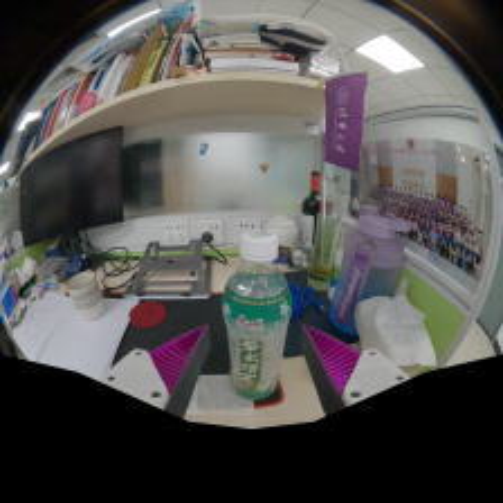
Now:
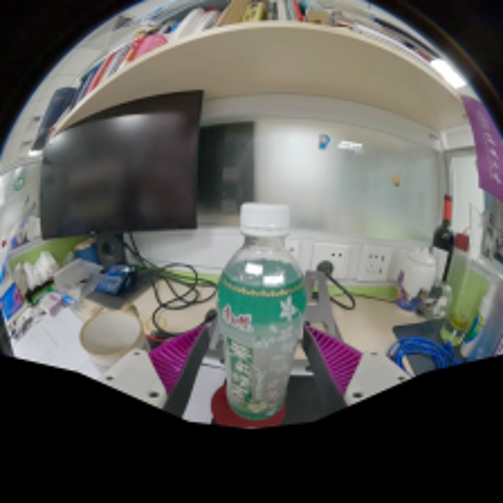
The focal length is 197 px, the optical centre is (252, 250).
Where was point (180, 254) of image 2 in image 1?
[116, 240]
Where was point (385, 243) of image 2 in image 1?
[253, 215]
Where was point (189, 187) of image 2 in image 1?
[116, 194]
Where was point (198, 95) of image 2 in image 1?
[119, 129]
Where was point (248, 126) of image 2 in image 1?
[152, 146]
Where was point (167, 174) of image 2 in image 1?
[103, 187]
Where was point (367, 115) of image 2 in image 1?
[238, 121]
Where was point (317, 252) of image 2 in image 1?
[199, 227]
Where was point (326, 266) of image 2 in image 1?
[207, 235]
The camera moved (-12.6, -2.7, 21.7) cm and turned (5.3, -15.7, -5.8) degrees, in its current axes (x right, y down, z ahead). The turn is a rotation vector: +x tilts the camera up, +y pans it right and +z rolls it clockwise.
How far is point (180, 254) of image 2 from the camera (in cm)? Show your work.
In image 1: (116, 240)
Lens distortion: too large to triangulate
Depth ≈ 47.6 cm
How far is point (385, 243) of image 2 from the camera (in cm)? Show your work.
In image 1: (253, 215)
Lens distortion: too large to triangulate
Depth ≈ 36.9 cm
